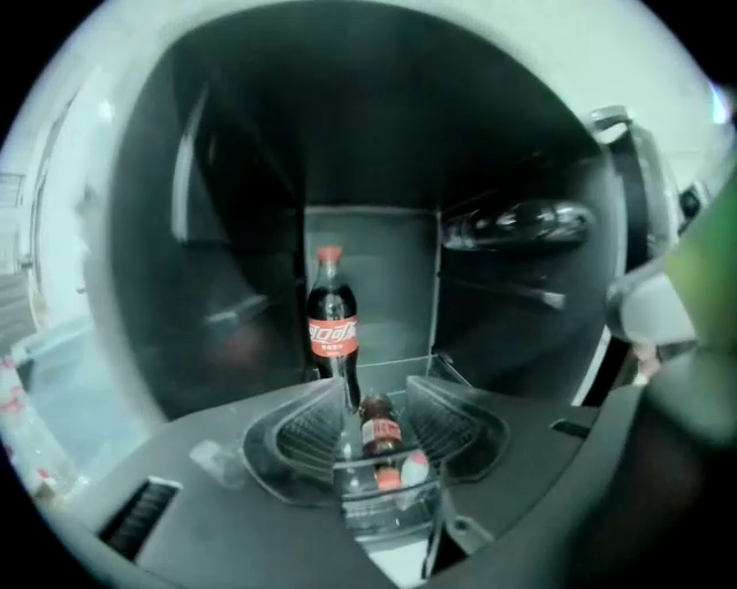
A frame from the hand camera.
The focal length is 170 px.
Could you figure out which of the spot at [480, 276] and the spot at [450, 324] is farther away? spot at [450, 324]
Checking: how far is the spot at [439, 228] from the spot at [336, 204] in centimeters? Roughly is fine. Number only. 23
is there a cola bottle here Yes
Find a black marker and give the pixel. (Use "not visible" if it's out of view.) not visible
